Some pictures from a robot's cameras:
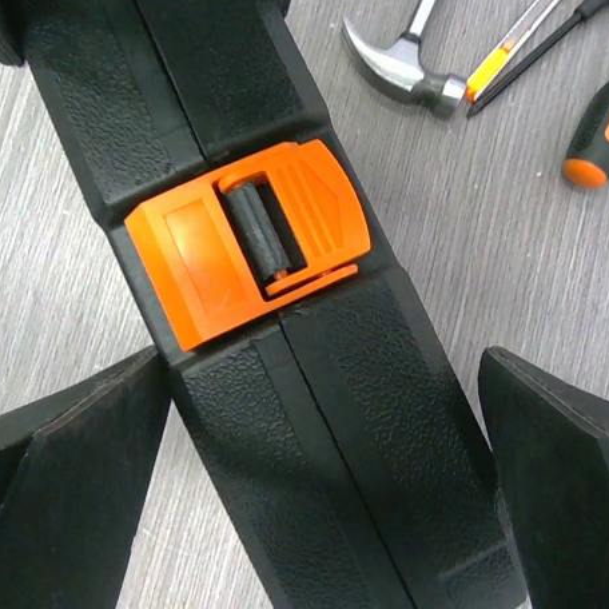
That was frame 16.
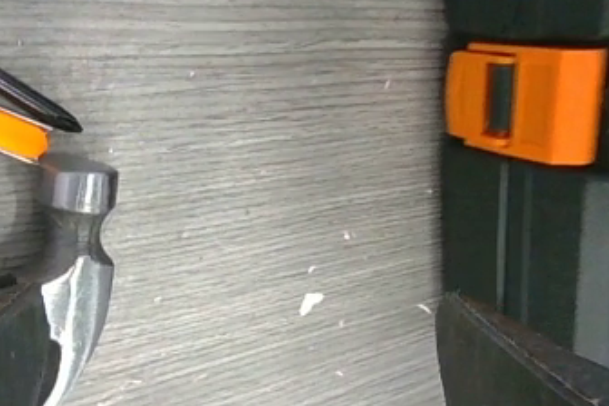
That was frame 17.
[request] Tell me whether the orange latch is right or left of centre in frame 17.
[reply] right
